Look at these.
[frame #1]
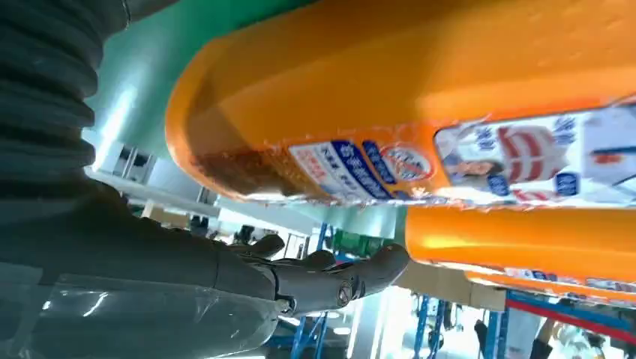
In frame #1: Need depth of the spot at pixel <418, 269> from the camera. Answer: ~73.0 centimeters
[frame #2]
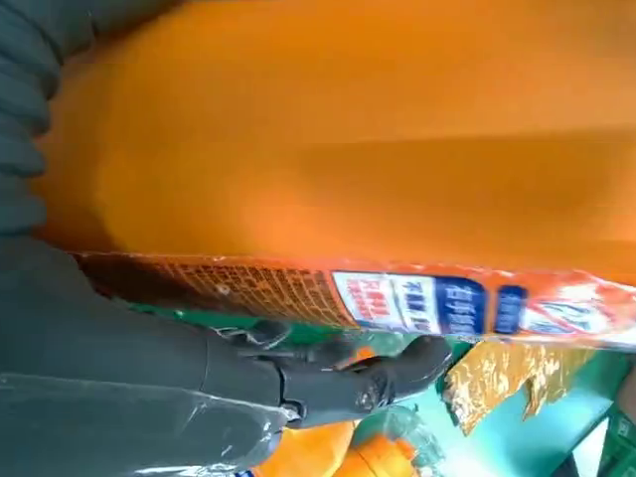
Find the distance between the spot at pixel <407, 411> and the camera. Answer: ~37.5 centimeters
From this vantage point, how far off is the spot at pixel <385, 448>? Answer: ~34.3 centimeters
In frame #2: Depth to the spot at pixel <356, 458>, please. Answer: ~33.6 centimeters
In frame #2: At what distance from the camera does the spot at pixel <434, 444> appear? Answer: ~42.3 centimeters
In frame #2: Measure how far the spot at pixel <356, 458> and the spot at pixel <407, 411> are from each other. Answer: ~6.6 centimeters
